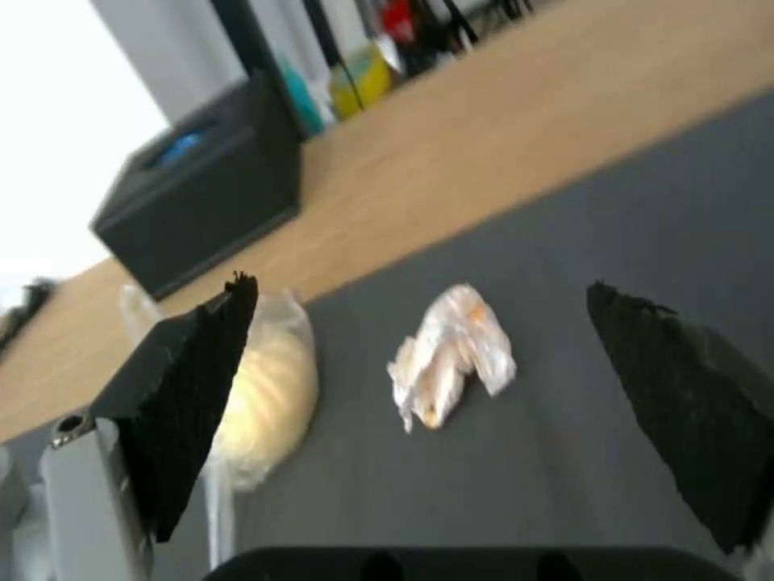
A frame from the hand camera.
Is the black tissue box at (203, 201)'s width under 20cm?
yes
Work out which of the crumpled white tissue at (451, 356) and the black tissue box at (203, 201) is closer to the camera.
crumpled white tissue
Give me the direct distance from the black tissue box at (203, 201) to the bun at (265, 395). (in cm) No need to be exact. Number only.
23
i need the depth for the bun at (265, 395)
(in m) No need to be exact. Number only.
0.25
